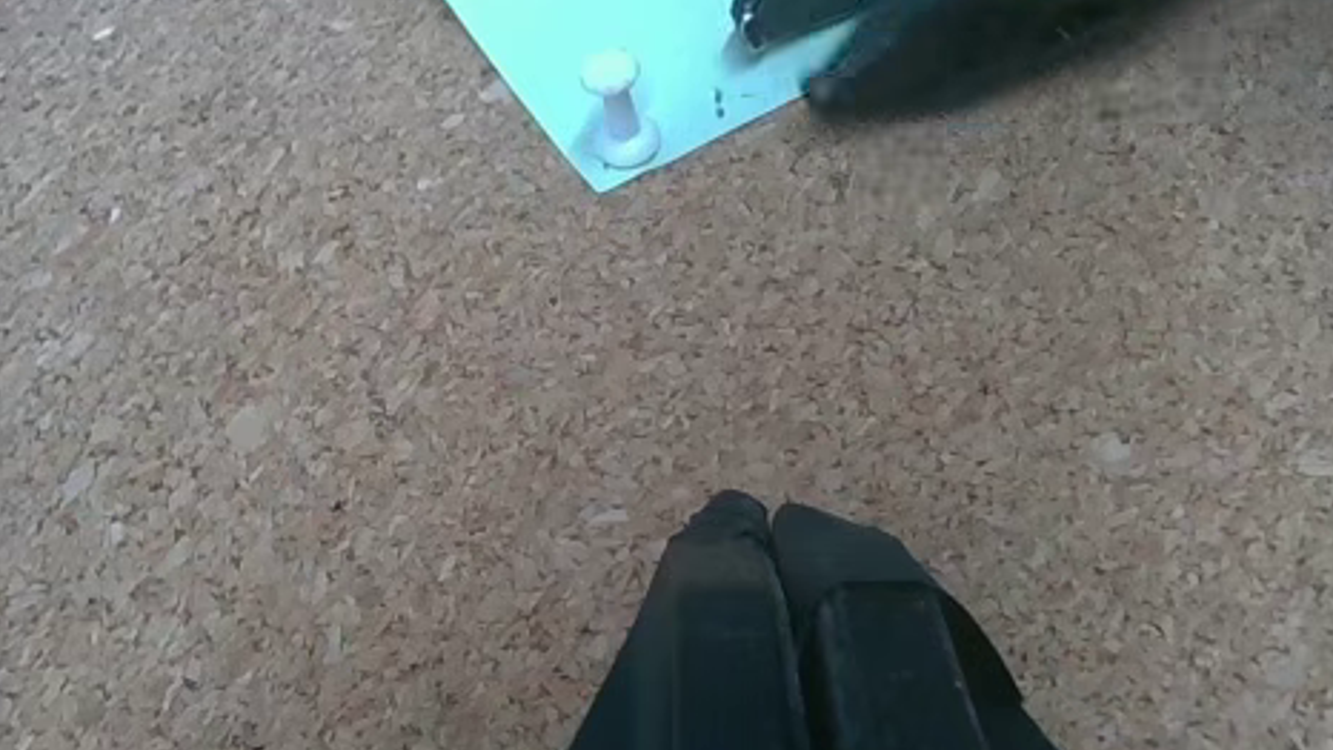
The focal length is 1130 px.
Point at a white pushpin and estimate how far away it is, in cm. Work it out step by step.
Location: (630, 135)
Endpoints: (610, 50), (632, 168)
Span in pixels = sqrt((632 - 610)^2 + (168 - 50)^2) = 120 px
Physical span ≈ 1.4 cm
Depth = focal length * physical span / span in pixels = 1130 * 1.4 / 120 = 13.2 cm
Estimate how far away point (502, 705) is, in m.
0.100
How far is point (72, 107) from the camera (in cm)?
14.5
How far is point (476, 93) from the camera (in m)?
0.142
